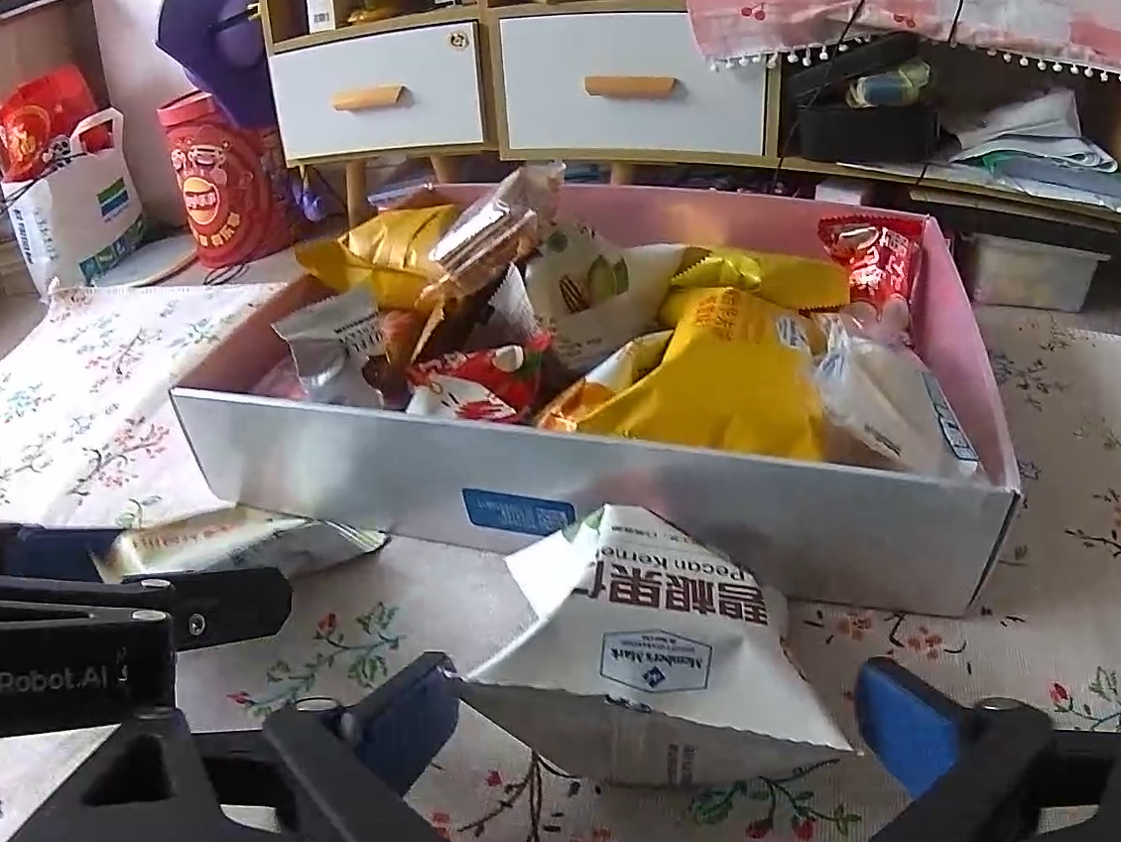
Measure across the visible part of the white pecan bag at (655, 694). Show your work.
True size ≈ 5.3 cm
Edge pixels: (605, 780), (734, 562)
Size in pixels = sqrt((734 - 605)^2 + (780 - 562)^2) = 253 px
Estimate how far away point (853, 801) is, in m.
0.15
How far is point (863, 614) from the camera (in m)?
0.19
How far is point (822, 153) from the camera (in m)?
0.89
